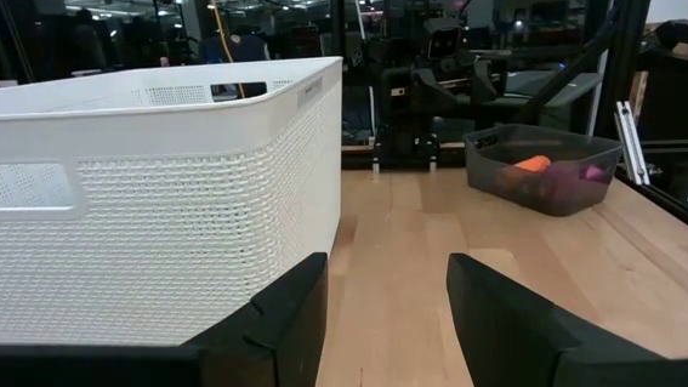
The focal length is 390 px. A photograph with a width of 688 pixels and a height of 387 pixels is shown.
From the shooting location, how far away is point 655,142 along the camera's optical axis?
695 millimetres

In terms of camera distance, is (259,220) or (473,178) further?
(473,178)

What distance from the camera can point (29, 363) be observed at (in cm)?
3.6

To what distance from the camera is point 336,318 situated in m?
0.40

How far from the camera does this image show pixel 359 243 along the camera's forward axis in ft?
1.76

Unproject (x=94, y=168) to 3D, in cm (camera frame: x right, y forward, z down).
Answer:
(-13.7, 21.6, -1.4)

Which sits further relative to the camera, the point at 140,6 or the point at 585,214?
the point at 140,6

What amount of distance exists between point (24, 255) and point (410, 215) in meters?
0.48

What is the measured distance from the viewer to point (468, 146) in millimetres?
639

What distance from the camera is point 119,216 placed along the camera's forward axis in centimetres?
22.6

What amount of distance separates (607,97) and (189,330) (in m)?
0.79

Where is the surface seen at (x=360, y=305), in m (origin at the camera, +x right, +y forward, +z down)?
(0.018, 0.412, 0.118)

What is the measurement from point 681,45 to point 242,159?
890 mm

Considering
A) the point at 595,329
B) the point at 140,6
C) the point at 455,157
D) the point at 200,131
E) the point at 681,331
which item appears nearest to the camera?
the point at 595,329

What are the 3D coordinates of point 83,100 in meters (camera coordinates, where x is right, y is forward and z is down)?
(-0.273, 0.413, -0.098)

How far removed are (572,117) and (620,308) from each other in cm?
49.5

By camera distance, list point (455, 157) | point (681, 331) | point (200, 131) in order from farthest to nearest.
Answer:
1. point (455, 157)
2. point (681, 331)
3. point (200, 131)

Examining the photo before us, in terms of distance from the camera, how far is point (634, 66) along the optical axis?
689mm

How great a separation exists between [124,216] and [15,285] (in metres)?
0.10

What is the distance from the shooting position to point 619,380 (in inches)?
1.81

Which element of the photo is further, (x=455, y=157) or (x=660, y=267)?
(x=455, y=157)

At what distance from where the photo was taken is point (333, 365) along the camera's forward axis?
336 millimetres

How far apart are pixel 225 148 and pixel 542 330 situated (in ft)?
0.59
